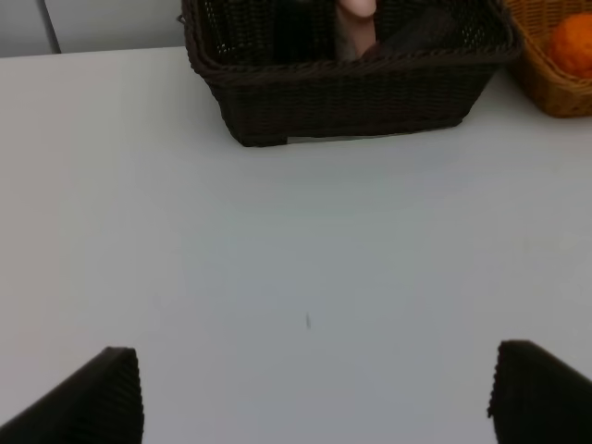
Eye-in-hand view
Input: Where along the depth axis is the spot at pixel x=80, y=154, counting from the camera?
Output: 53.5 cm
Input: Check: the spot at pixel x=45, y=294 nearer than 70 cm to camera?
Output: yes
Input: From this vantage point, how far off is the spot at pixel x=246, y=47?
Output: 63.3 cm
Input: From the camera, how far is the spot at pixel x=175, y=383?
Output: 39.2 cm
